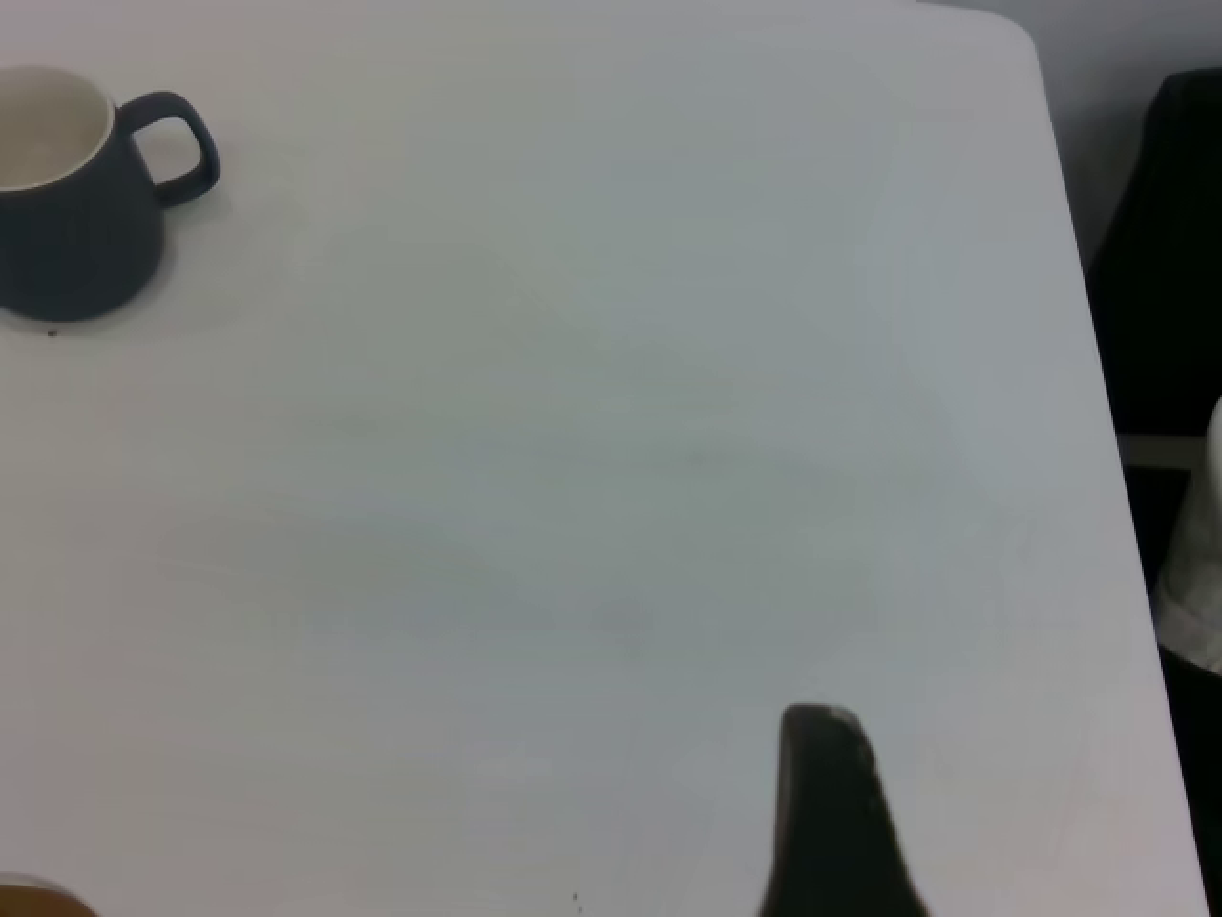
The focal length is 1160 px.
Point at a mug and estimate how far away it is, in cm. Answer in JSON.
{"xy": [83, 224], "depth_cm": 49.8}
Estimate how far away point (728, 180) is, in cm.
62.5
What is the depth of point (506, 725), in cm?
46.5
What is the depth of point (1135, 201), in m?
0.812
